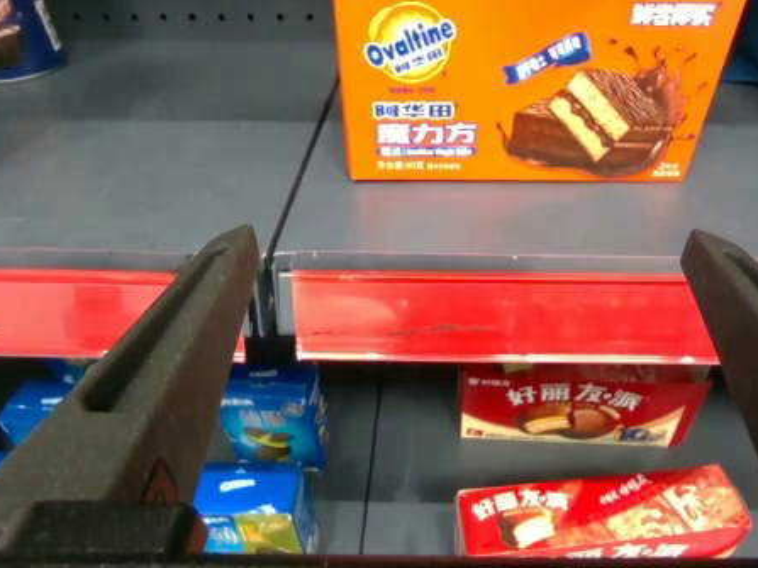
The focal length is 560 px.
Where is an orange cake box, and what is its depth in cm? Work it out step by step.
Location: (533, 65)
Edges: (341, 69), (721, 69)
Size in the image = 721 − 341 = 380 px
Real size ≈ 17.1 cm
Distance = focal length × real size ÷ size in the image = 560 × 17.1 ÷ 380 = 25.2 cm
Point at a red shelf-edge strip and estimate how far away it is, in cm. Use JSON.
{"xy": [372, 314], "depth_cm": 23.8}
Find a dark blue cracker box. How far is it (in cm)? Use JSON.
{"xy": [273, 416], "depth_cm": 53.0}
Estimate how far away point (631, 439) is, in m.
0.576
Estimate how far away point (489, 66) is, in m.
0.242
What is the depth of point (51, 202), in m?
0.281
